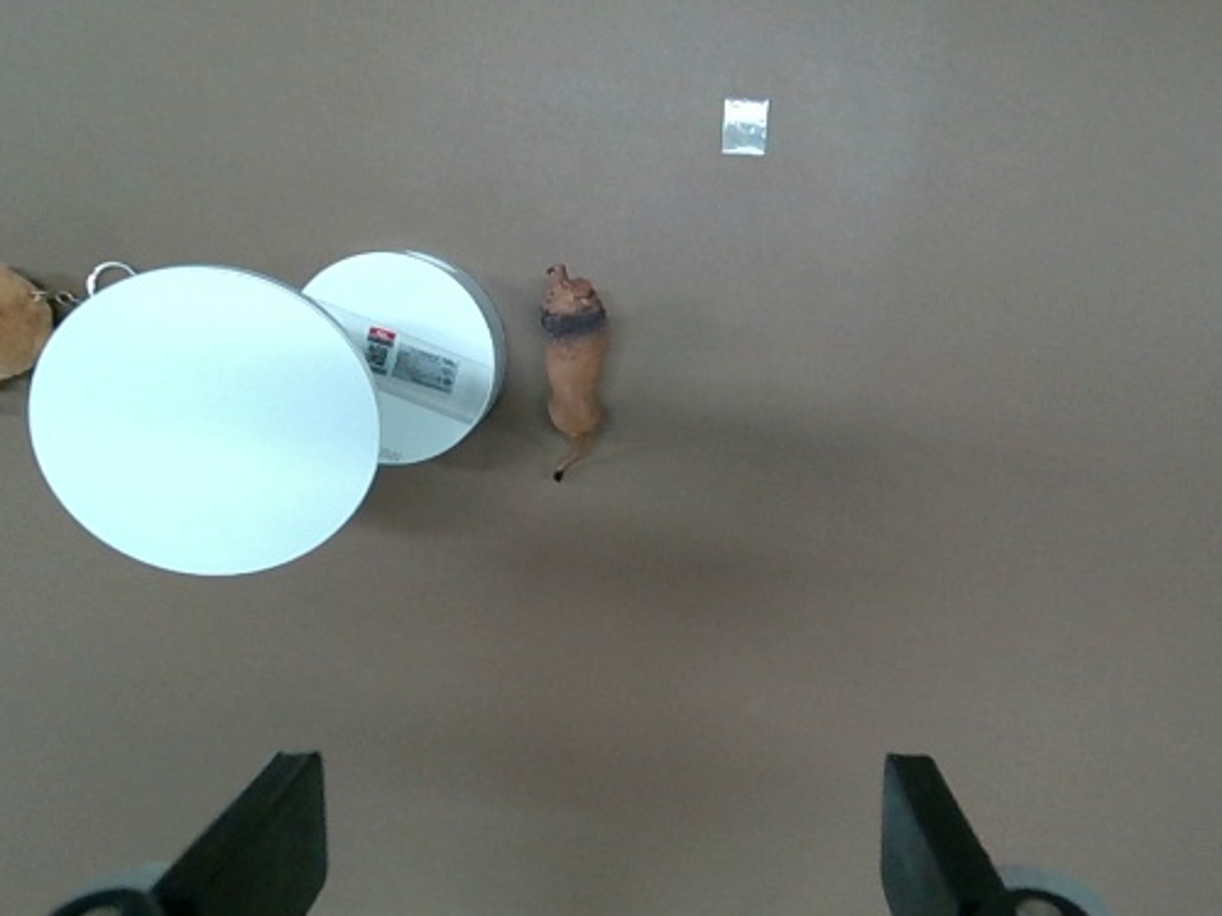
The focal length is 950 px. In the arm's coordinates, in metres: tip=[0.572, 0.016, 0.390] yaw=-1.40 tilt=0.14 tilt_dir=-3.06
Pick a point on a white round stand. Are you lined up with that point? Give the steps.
White round stand: at (204, 424)
Where the gripper would land: (657, 371)
Gap right in the image ≈ -0.157 m
Gap up in the image ≈ 0.023 m (measured in the arm's xy plane; from this camera angle, the point appears below the landing spot)
Image right, in the arm's axes = (cos(yaw), sin(yaw)) = (cos(-1.40), sin(-1.40)) = (0.170, -0.985)
Image up, in the arm's axes = (-sin(yaw), cos(yaw)) = (0.985, 0.170)
Move = gap right · image right + gap up · image up = -0.157 · (0.170, -0.985) + 0.023 · (0.985, 0.170) = (-0.004, 0.159) m
Target = tip + move = (0.572, 0.016) + (-0.004, 0.159) = (0.568, 0.175) m
Distance to move = √((-0.004)² + 0.159²) = 0.159 m
Lined up (within 0.02 m)? 0.159 ≥ 0.02, so no
